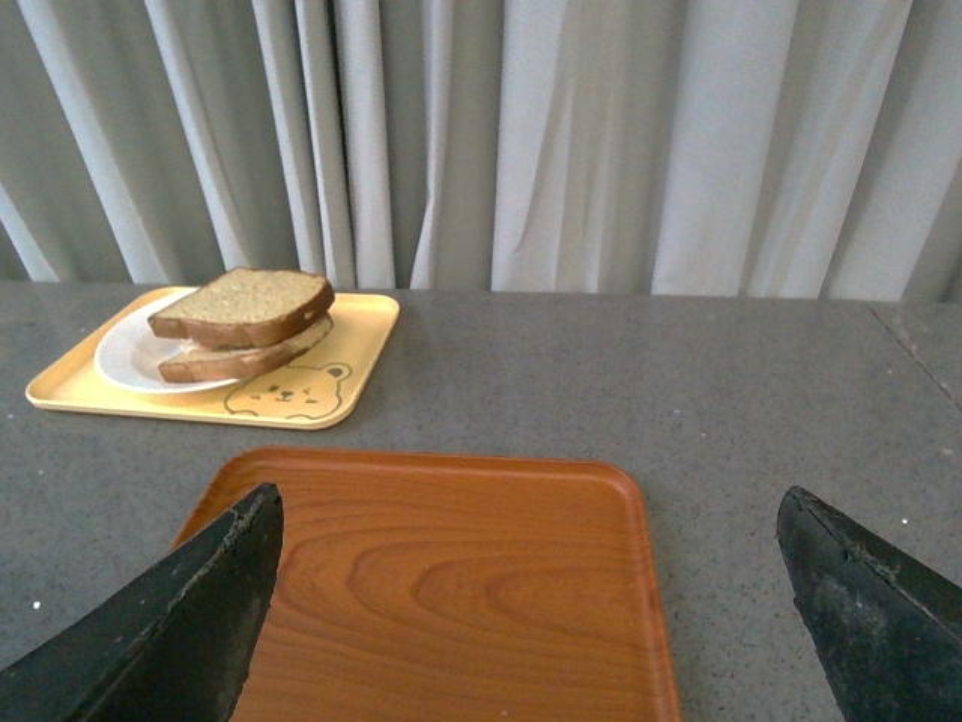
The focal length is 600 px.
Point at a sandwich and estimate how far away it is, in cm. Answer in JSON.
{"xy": [245, 324], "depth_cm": 49.8}
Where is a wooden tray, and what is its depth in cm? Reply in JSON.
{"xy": [453, 587], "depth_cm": 36.7}
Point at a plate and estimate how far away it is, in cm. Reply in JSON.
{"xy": [128, 354], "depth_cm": 57.0}
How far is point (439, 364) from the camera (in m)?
0.584
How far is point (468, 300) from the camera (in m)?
0.699
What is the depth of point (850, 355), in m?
0.584
